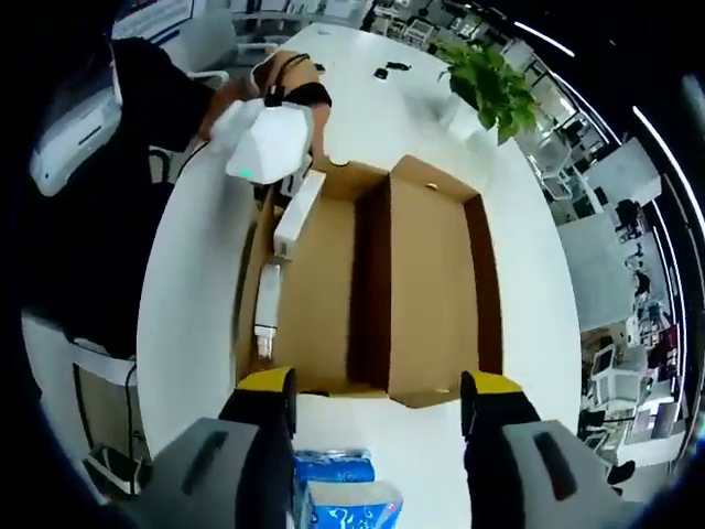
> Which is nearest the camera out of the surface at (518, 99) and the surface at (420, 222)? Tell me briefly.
The surface at (420, 222) is closer.
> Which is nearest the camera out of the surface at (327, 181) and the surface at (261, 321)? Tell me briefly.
The surface at (261, 321) is closer.
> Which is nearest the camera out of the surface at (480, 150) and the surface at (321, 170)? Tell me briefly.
The surface at (321, 170) is closer.
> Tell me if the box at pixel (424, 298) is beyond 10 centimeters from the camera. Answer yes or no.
Yes
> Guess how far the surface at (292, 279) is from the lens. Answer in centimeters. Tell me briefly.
It's about 31.3 centimeters away.
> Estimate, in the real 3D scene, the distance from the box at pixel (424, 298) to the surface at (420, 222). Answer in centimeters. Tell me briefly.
10.7 centimeters or so.
